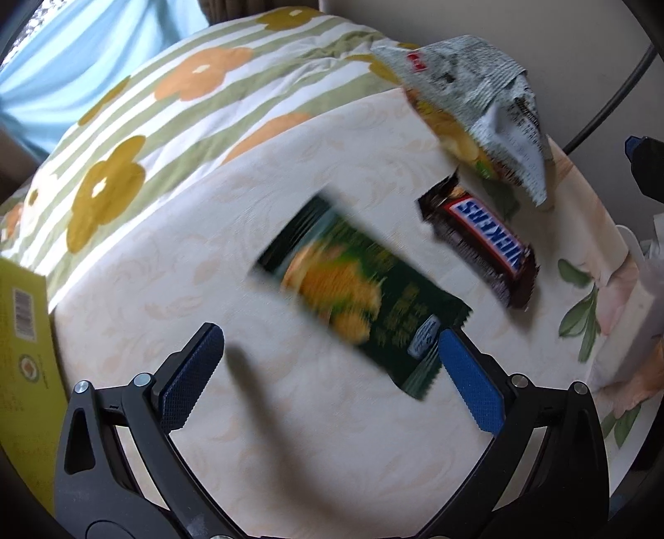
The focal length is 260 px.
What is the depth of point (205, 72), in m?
0.486
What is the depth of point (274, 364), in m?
0.109
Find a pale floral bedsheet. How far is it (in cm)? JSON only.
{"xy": [301, 436], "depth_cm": 9.7}
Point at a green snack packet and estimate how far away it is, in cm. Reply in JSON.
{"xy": [381, 306], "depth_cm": 11.1}
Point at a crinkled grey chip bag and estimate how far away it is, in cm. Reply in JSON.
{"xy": [469, 79], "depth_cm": 8.8}
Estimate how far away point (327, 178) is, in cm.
14.2
